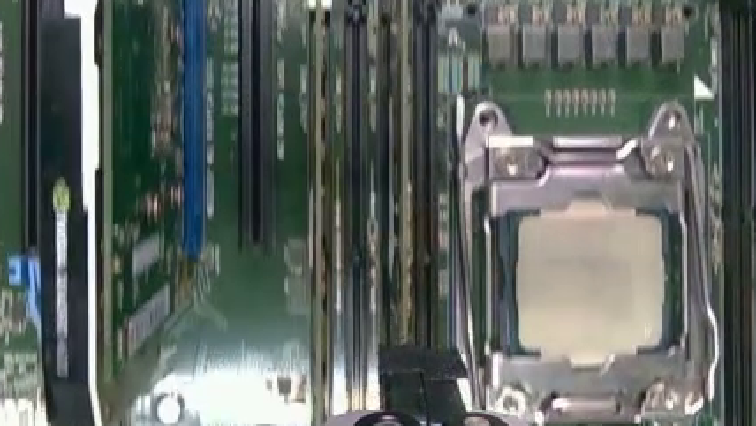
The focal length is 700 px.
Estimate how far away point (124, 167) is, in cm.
14.0
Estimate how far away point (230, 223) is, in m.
0.204
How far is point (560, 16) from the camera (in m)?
0.208
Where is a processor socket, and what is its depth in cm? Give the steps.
Position in the image: (582, 239)
Edges: (456, 265), (705, 265)
Size in pixels = 705 - 456 = 249 px
True size ~ 7.4 cm
Distance from the camera = focal length * true size / size in pixels = 700 * 7.4 / 249 = 20.8 cm
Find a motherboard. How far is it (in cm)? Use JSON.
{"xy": [212, 99], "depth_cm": 20.4}
